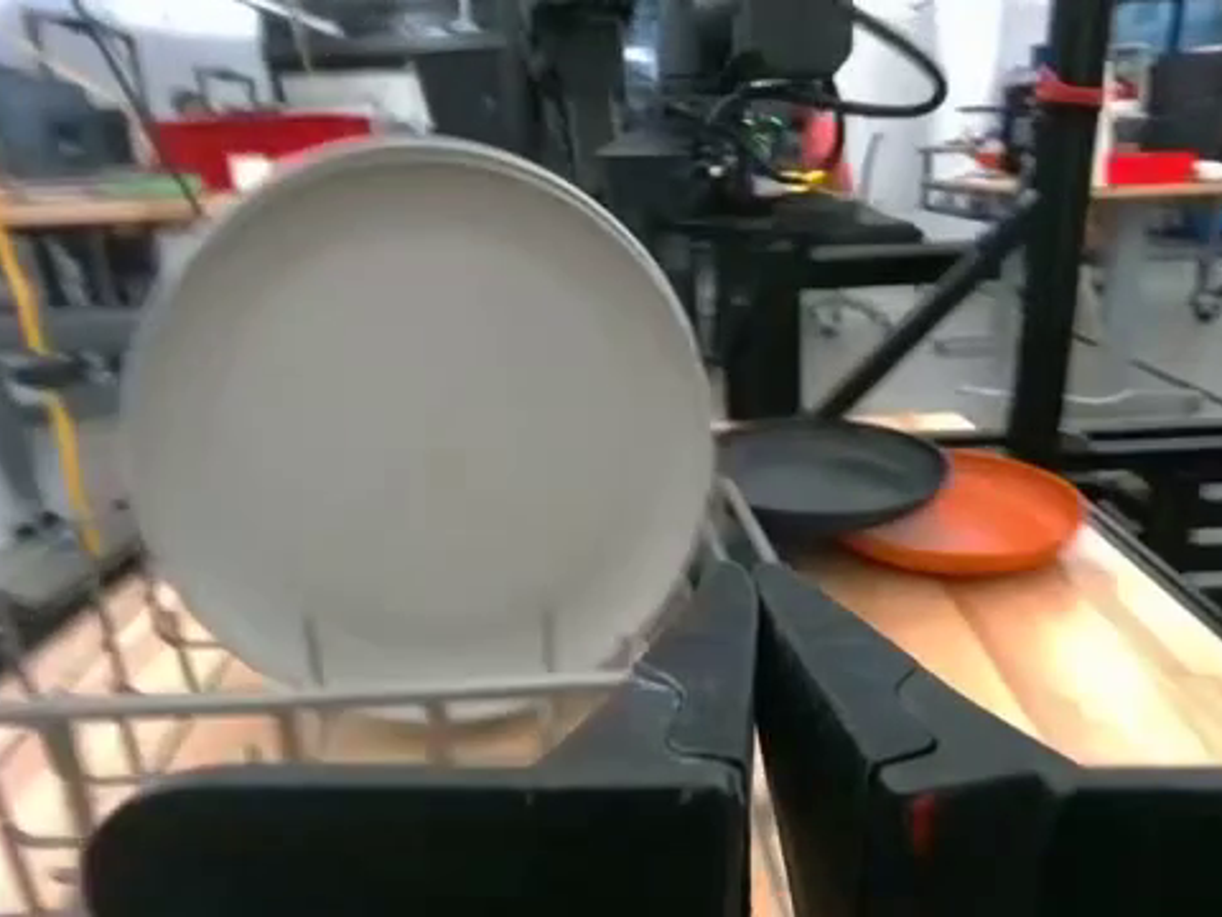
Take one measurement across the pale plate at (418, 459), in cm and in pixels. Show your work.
Real span ≈ 26.6 cm
Edge pixels: (126, 426), (708, 395)
Span in pixels = √((708 - 126)² + (426 - 395)²) = 583 px
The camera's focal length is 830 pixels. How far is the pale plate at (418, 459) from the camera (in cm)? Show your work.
Depth = focal length × real span / span in pixels = 830 × 26.6 / 583 = 37.9 cm
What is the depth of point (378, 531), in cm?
40.2
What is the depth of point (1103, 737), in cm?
39.1
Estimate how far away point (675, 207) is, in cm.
47.9
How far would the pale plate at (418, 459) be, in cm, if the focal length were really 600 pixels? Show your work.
Depth = focal length × real span / span in pixels = 600 × 26.6 / 583 = 27.4 cm
